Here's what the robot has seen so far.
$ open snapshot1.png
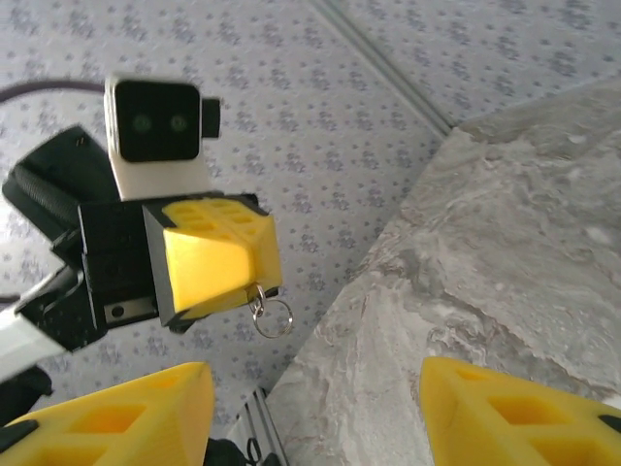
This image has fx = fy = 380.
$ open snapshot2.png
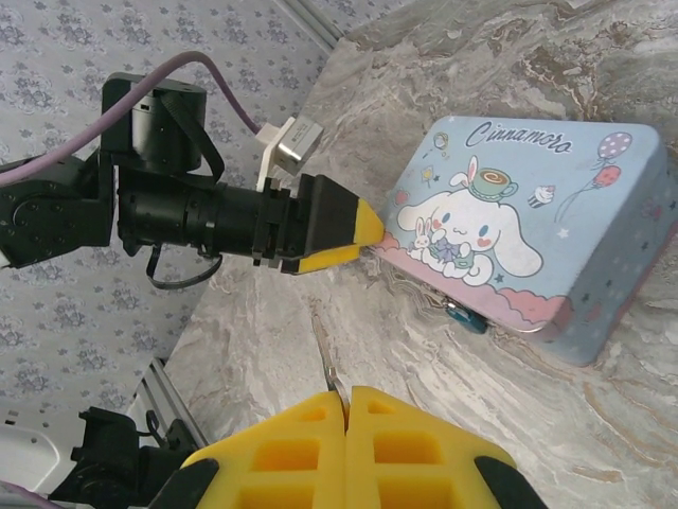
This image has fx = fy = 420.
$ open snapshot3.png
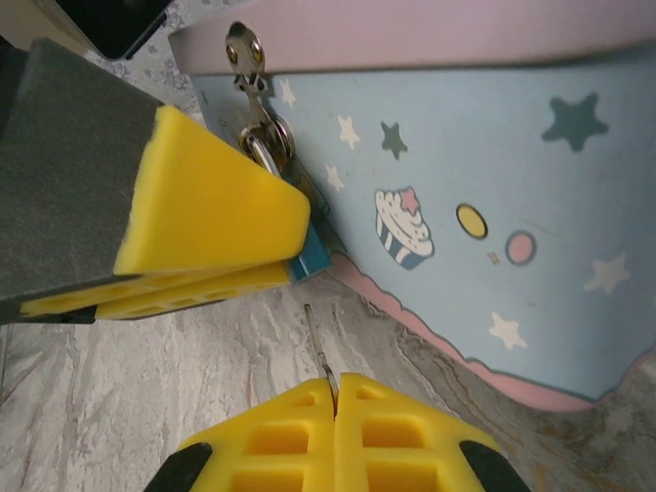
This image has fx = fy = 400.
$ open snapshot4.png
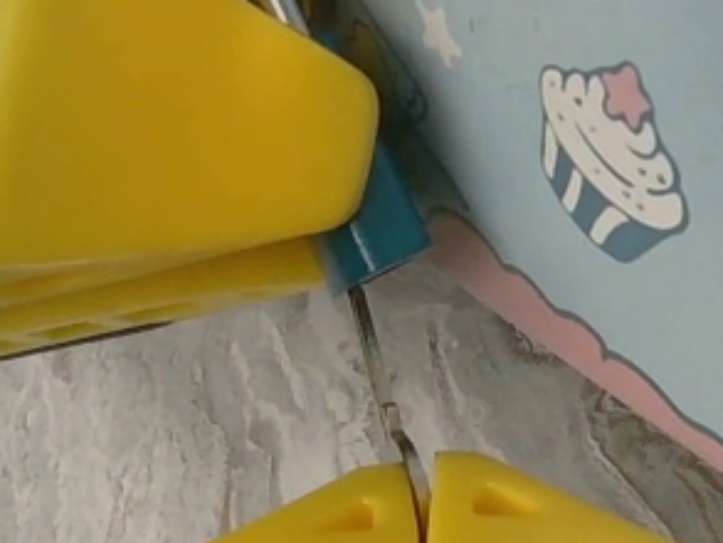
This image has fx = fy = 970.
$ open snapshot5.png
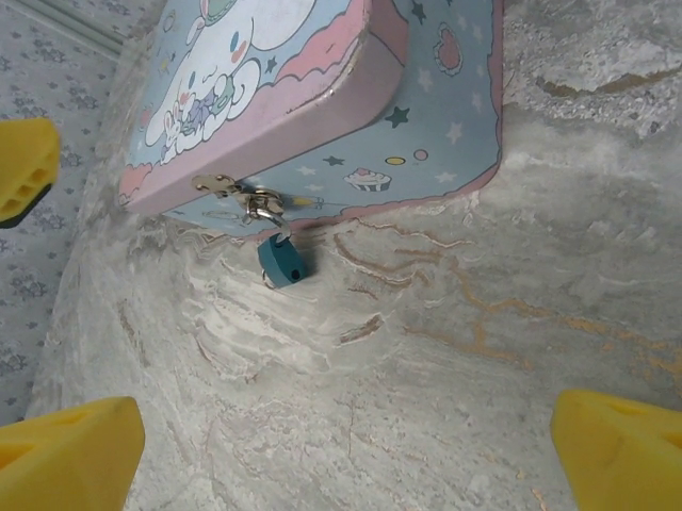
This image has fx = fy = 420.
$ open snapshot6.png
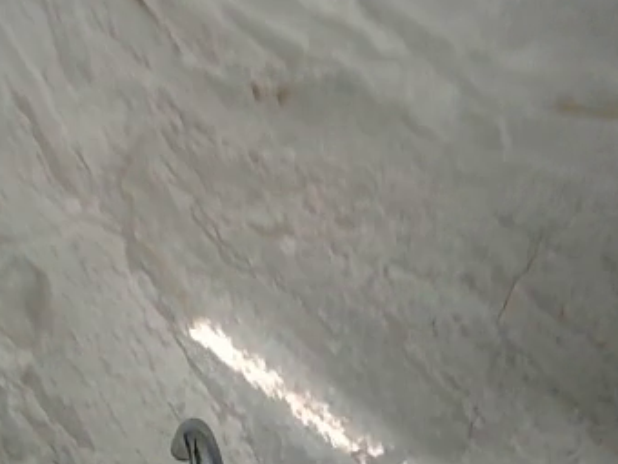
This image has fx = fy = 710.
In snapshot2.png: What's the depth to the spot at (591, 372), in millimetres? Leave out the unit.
252

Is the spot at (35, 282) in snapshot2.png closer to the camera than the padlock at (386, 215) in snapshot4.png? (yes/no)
no

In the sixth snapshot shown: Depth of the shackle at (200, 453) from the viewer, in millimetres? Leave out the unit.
93

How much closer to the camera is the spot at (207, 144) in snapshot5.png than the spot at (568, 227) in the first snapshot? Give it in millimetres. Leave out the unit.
281

